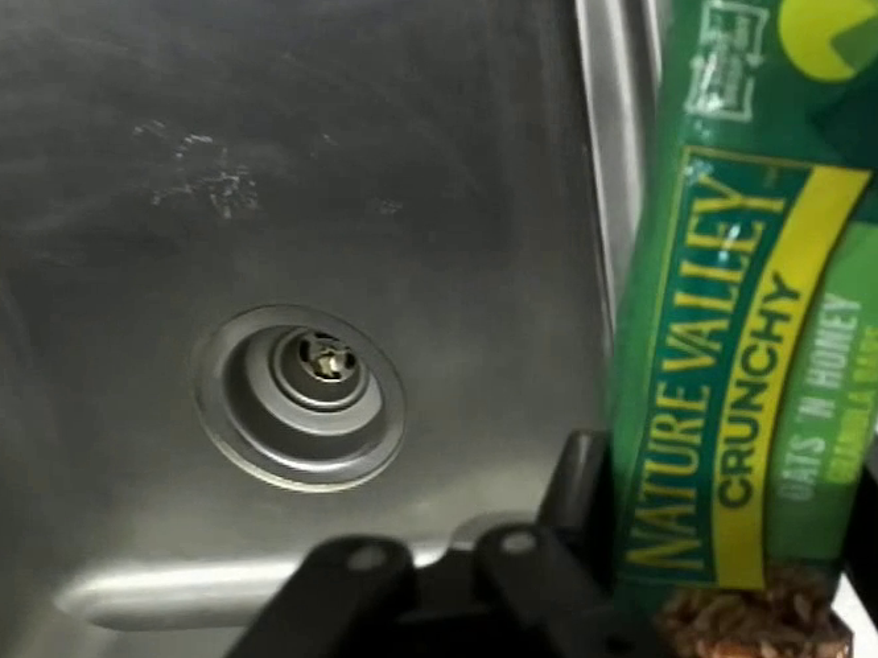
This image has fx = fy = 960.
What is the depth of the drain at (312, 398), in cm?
52.9
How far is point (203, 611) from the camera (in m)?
0.556
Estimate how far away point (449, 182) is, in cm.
44.3
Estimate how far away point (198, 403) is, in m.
0.522
